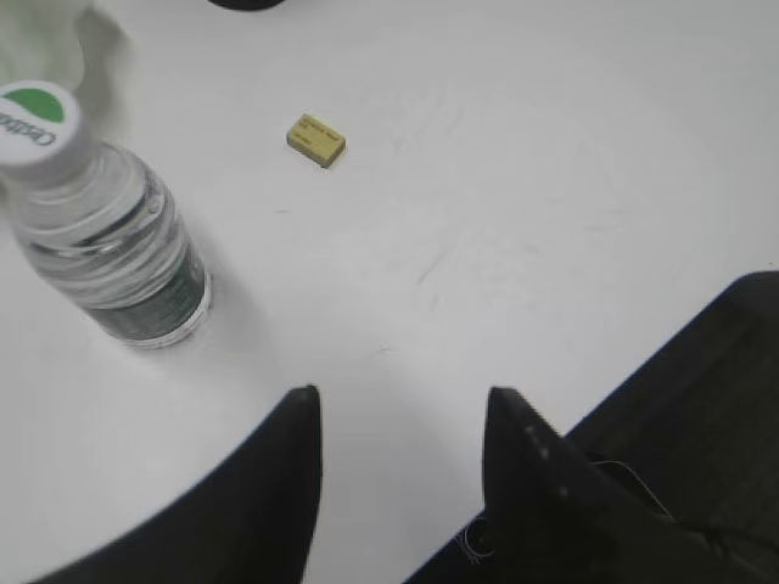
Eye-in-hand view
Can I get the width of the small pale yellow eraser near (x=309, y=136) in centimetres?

approximately 2.2 centimetres

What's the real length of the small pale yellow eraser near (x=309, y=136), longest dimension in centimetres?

approximately 3.2 centimetres

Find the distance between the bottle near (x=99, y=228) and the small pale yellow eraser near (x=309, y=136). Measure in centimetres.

approximately 18.2 centimetres

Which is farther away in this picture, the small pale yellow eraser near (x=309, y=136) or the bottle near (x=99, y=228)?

the small pale yellow eraser

